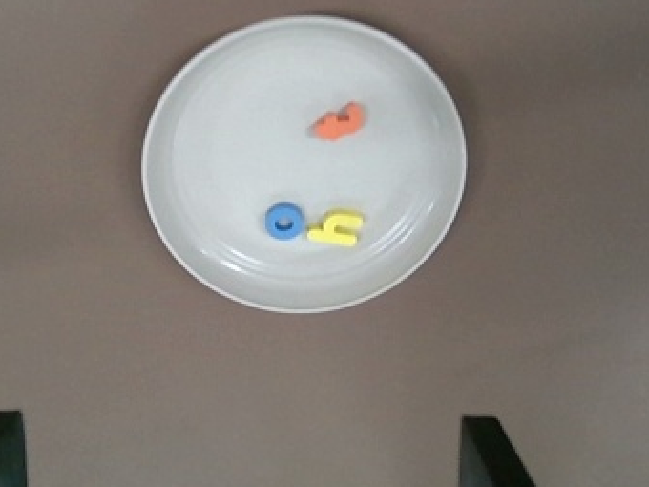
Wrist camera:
Prompt: what in-plane offset gets the end effector aligned with the beige plate seen at [226, 130] in the wrist cam view
[a] right by 0.032 metres; up by 0.045 metres [b] left by 0.032 metres; down by 0.045 metres [c] right by 0.032 metres; down by 0.045 metres [d] left by 0.032 metres; up by 0.045 metres
Response: d

Prompt: Is the gripper going to be short of the beige plate seen at [226, 130] even after moving 0.2 metres in the direction it points?
[a] Yes [b] No
Response: a

